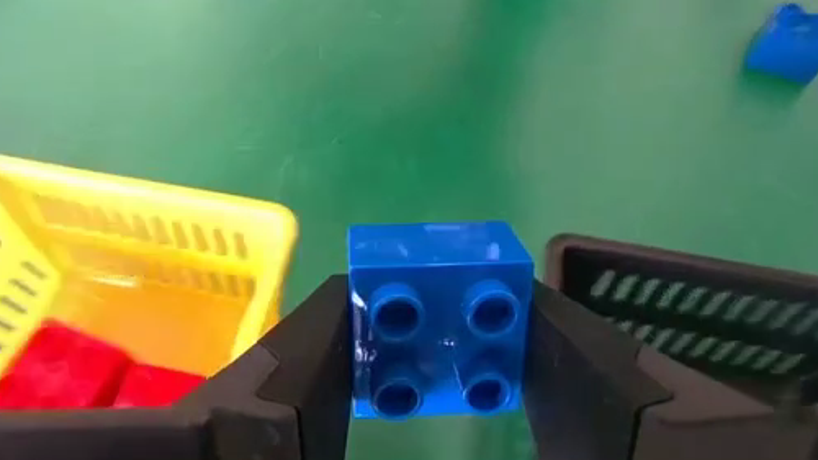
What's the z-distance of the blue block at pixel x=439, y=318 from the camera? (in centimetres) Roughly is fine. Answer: Roughly 9 centimetres.
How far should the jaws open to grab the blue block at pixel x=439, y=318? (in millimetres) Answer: Roughly 30 millimetres.
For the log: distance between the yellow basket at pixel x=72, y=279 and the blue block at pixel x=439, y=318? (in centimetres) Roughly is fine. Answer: Roughly 17 centimetres.
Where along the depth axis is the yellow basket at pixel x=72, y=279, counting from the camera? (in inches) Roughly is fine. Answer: Roughly 8 inches.
